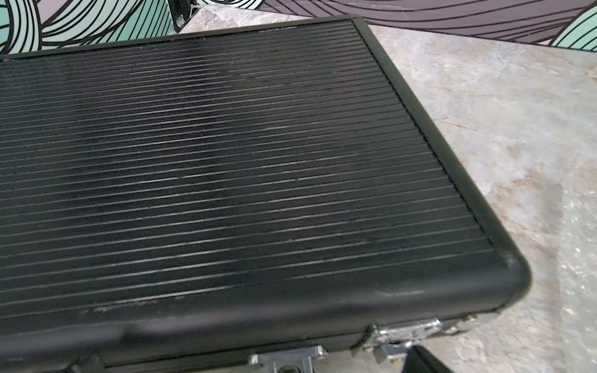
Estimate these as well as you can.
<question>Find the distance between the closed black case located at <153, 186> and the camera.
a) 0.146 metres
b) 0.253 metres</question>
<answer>a) 0.146 metres</answer>
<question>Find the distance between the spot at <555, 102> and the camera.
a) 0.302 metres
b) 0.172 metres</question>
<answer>a) 0.302 metres</answer>
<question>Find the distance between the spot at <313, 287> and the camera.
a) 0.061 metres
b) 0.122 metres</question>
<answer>b) 0.122 metres</answer>
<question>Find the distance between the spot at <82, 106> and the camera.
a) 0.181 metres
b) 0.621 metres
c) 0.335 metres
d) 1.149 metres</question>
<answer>a) 0.181 metres</answer>
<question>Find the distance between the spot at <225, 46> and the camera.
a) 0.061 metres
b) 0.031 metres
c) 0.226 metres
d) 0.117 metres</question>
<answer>c) 0.226 metres</answer>
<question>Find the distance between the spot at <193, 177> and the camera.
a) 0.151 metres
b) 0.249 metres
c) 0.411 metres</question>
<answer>a) 0.151 metres</answer>
